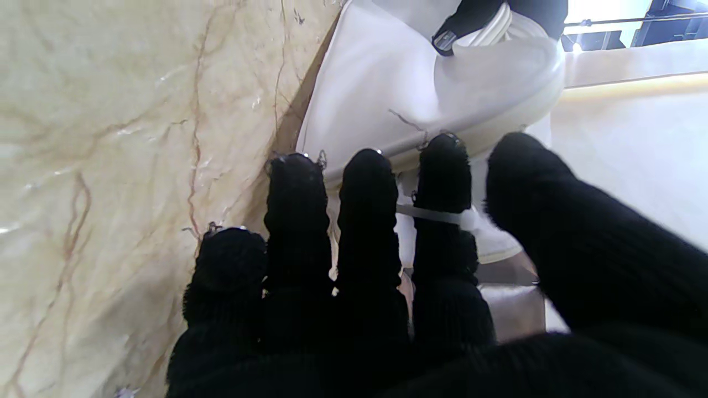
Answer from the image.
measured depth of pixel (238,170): 7 inches
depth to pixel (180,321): 5 inches
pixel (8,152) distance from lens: 3 inches
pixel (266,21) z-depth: 7 inches
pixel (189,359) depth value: 3 inches
